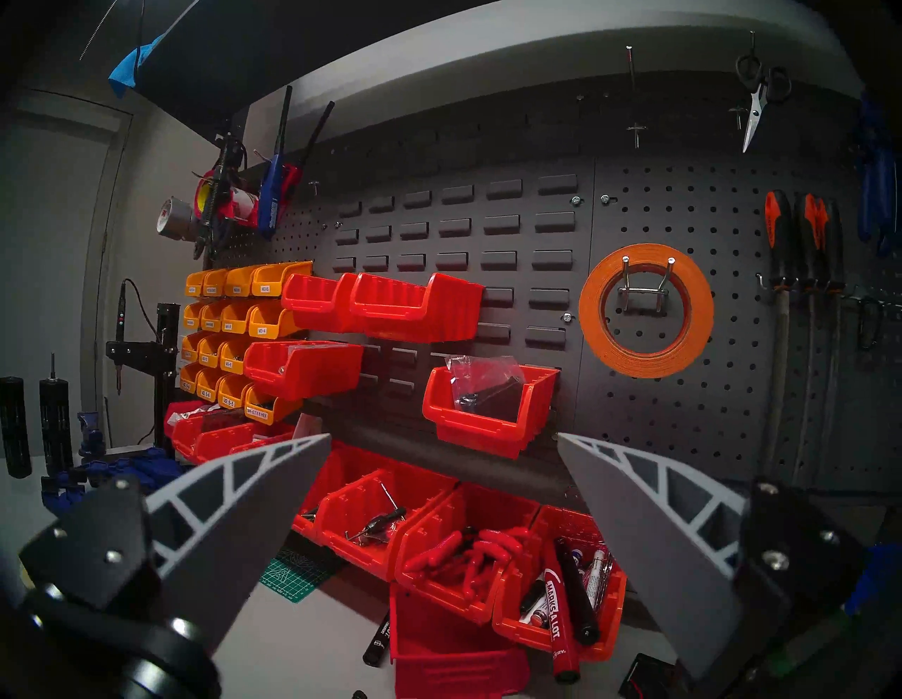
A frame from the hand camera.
> Mirror this picture across its horizontal midline: is the orange tape roll now right or left of centre?
Right.
> Starting from the middle of the photo, should the arm slide right or left to touch the orange tape roll?
Right.
> Is there more horizontal room between the dark pegboard at x=722, y=400 and the right edge of the photo than between it and the left edge?
No.
